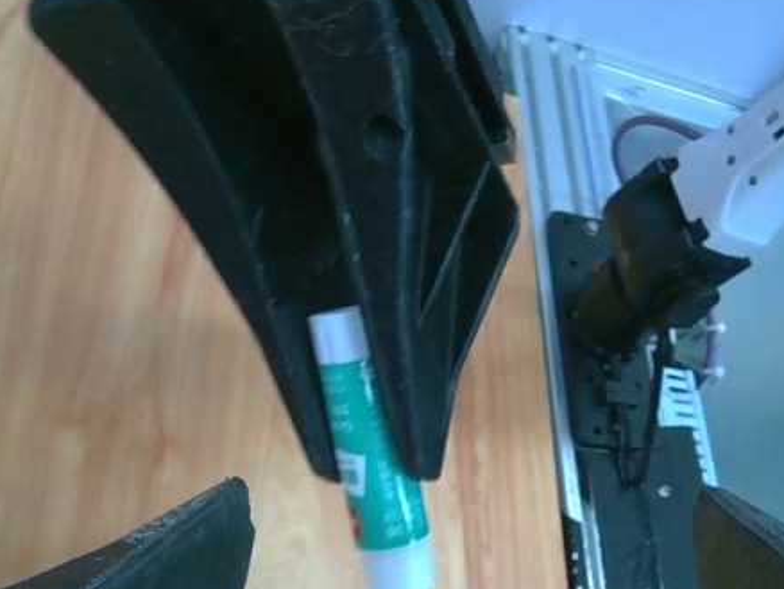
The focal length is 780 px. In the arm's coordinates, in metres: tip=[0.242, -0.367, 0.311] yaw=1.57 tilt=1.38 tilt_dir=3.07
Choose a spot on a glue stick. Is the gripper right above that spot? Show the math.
Glue stick: pixel (387, 512)
Spot straight below the gripper: (402, 569)
Offset right in the picture ≈ -0.006 m
Offset up in the picture ≈ 0.011 m
Picture right, in the arm's axes = (cos(yaw), sin(yaw)) = (cos(1.57), sin(1.57)) = (0.001, 1.000)
Picture up, in the arm's axes = (-sin(yaw), cos(yaw)) = (-1.000, 0.001)
Move = offset right × picture right + offset up × picture up = -0.006 × (0.001, 1.000) + 0.011 × (-1.000, 0.001) = (-0.011, -0.006) m
Goal = tip + move = (0.242, -0.367) + (-0.011, -0.006) = (0.231, -0.373) m
Distance to move = √((-0.011)² + (-0.006)²) = 0.013 m
Lined up (within 0.02 m)? 0.013 < 0.02, so yes
